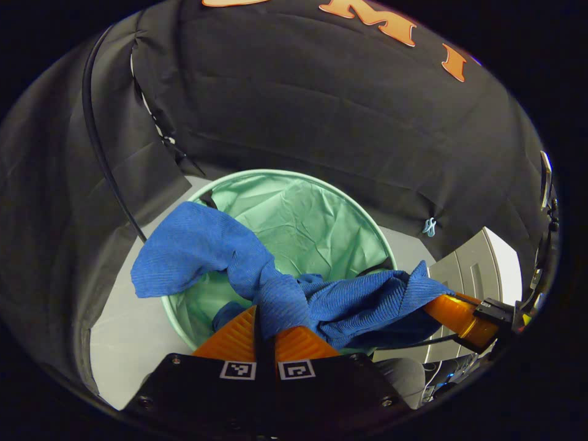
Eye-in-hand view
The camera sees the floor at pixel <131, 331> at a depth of 38.1 cm.
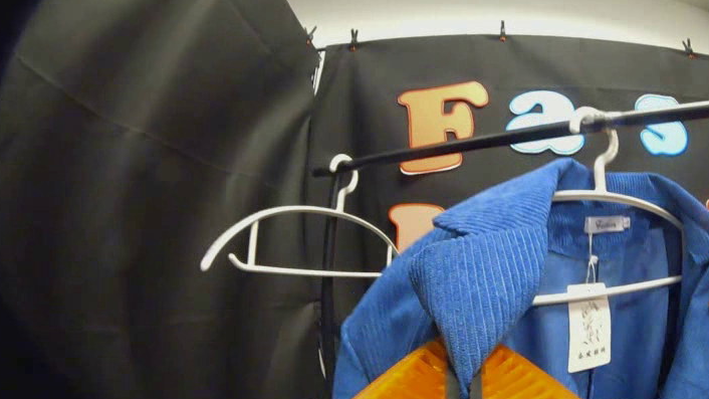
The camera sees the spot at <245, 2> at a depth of 65.5 cm.
